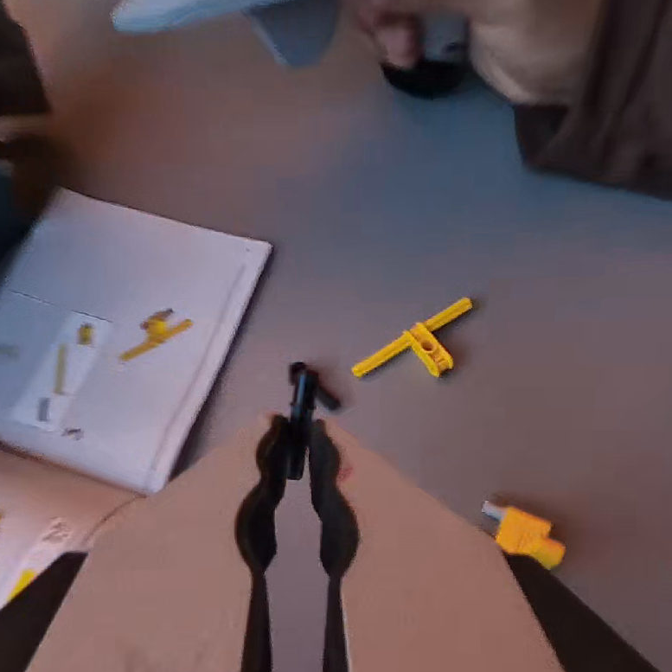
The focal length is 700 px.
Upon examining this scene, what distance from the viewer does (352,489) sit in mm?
106

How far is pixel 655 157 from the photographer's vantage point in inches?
12.13

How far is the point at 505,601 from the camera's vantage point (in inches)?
3.28

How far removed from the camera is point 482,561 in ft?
0.30

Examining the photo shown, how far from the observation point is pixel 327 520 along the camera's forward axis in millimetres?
107

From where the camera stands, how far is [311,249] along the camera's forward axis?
314 millimetres

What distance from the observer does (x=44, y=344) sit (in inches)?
11.23

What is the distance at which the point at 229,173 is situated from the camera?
0.34 meters

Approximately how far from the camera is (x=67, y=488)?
23.5 cm

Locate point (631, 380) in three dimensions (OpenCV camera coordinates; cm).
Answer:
(11.6, 2.0, 28.2)
